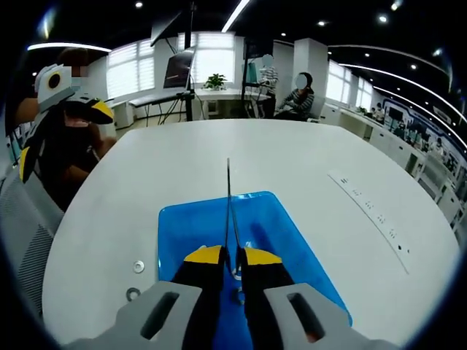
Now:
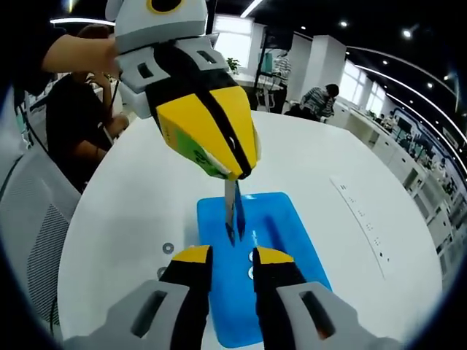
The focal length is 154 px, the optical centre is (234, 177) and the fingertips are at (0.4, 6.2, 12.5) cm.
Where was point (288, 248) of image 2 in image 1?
[277, 248]
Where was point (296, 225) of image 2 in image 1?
[286, 224]
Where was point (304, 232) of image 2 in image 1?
[296, 231]
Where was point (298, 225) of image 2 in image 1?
[288, 224]
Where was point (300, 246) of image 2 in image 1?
[292, 245]
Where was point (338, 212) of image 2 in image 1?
[343, 207]
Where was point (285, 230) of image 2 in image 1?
[275, 232]
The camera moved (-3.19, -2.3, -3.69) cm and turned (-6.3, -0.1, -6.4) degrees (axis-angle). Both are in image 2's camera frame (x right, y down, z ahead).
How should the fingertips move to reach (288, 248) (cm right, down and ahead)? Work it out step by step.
Same point in image 1: (277, 248)
Lens distortion: too large to triangulate
Depth by eye ≈ 18.6 cm
Right of the camera ≈ 7.4 cm
Down from the camera ≈ 9.6 cm
Offset = (right, down, depth) - fingertips = (7.4, 9.6, 18.6) - (0.4, 6.2, 12.5) = (7.0, 3.4, 6.1) cm
Would closing now pinch that exact spot? no
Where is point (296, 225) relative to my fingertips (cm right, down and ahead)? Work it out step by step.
Same point in image 1: (286, 224)
Lens distortion: too large to triangulate
Depth by eye ≈ 17.8 cm
Right of the camera ≈ 7.8 cm
Down from the camera ≈ 6.1 cm
Offset = (right, down, depth) - fingertips = (7.8, 6.1, 17.8) - (0.4, 6.2, 12.5) = (7.4, -0.1, 5.3) cm
Would closing now pinch that exact spot? no
